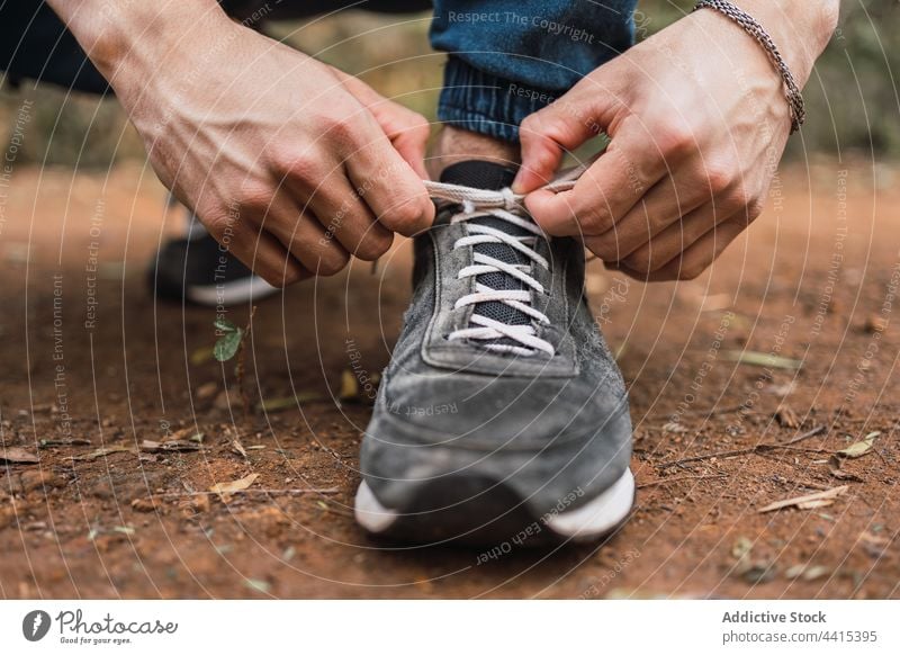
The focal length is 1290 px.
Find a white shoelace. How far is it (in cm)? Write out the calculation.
Position in the image: (491, 265)
Opposite edges: (486, 190), (515, 352)
Apparent size = sqrt((515 - 486)^2 + (352 - 190)^2) = 165 px
Actual size: about 7.9 cm
Depth = focal length * actual size / apparent size = 1290 * 7.9 / 165 = 61.8 cm
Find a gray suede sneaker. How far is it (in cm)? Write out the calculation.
Position in the image: (497, 391)
Opposite edges: (494, 164), (497, 543)
Apparent size = sqrt((497 - 494)^2 + (543 - 164)^2) = 379 px
Actual size: about 16.0 cm
Depth = focal length * actual size / apparent size = 1290 * 16.0 / 379 = 54.5 cm
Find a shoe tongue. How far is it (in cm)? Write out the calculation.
Position in the image: (493, 250)
Opposite edges: (477, 160), (513, 342)
Apparent size = sqrt((513 - 477)^2 + (342 - 160)^2) = 186 px
Actual size: about 9.1 cm
Depth = focal length * actual size / apparent size = 1290 * 9.1 / 186 = 63.1 cm
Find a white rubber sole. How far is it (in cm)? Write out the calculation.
Position in the image: (559, 523)
Opposite edges: (354, 512), (629, 510)
Apparent size = sqrt((629 - 354)^2 + (512 - 510)^2) = 275 px
Actual size: about 11.3 cm
Depth = focal length * actual size / apparent size = 1290 * 11.3 / 275 = 53.0 cm
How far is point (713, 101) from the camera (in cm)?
57.5
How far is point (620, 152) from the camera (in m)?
0.567
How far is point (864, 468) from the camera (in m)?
0.598
